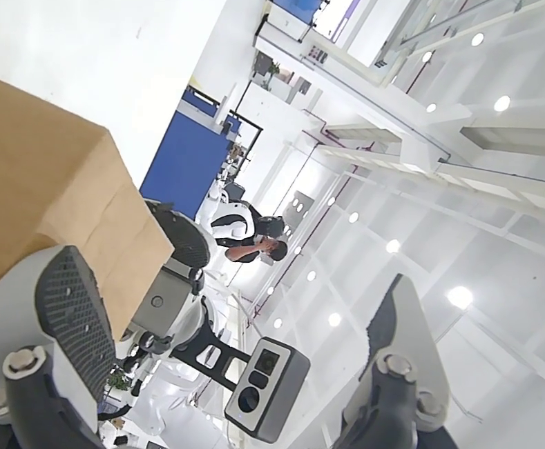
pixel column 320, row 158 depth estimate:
9.3 m
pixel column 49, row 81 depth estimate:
0.2 m
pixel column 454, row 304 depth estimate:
8.3 m
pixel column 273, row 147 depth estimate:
9.0 m
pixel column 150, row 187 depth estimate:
1.1 m
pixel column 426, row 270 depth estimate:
8.6 m
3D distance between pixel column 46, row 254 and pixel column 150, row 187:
1.1 m
